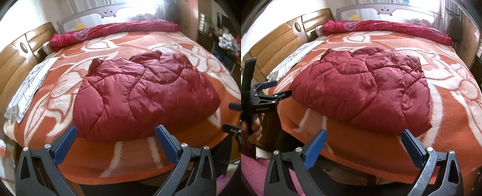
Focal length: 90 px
further back: the spot at pixel [124, 60] or the jacket at [144, 93]:
spot at pixel [124, 60]
depth reading for the spot at pixel [137, 155] (meters):
0.221
measured distance the jacket at [144, 93] to the spot at pixel [137, 154] (meters):
0.167
